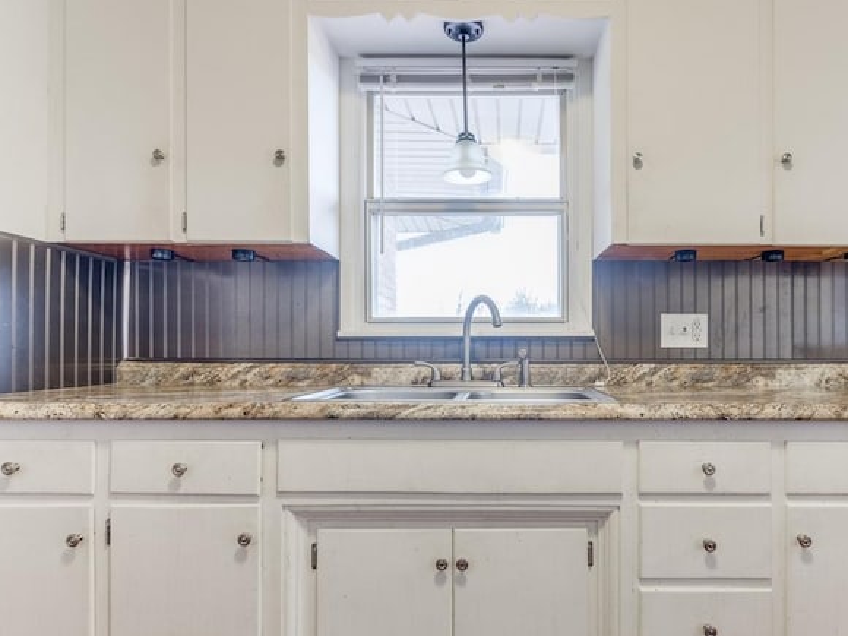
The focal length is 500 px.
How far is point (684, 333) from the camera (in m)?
1.77
